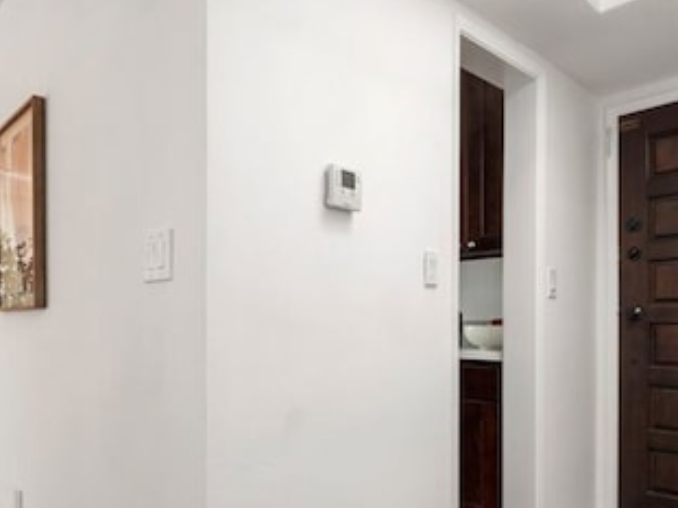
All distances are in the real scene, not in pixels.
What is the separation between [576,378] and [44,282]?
2.37 m

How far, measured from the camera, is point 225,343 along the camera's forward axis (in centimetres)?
127

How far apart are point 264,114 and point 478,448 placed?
1947mm

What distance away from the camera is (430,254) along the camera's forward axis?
77.4 inches

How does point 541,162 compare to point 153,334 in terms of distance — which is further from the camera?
point 541,162

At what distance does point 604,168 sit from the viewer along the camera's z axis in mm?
3107

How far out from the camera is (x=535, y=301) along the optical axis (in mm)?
2542

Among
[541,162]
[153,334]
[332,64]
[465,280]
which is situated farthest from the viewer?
[465,280]

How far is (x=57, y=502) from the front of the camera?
5.84 ft

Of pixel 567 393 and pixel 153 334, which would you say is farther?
pixel 567 393

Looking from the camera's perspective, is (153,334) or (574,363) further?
(574,363)

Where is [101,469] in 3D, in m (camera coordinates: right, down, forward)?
(-0.70, 0.64, 1.56)

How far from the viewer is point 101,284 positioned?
1.61 meters

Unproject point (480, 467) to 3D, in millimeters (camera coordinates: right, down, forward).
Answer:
(641, 998, 2682)

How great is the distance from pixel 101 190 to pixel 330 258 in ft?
2.31

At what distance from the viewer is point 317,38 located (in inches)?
63.1

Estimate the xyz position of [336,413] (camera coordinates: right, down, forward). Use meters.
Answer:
(-0.01, 0.44, 1.56)

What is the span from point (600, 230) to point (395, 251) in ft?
5.45

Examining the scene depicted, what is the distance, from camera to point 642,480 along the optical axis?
2859mm

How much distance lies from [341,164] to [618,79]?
1.94 meters

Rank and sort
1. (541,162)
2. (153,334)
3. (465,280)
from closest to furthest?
(153,334), (541,162), (465,280)

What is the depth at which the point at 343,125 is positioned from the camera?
167 centimetres

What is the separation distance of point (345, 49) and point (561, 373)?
1780 mm
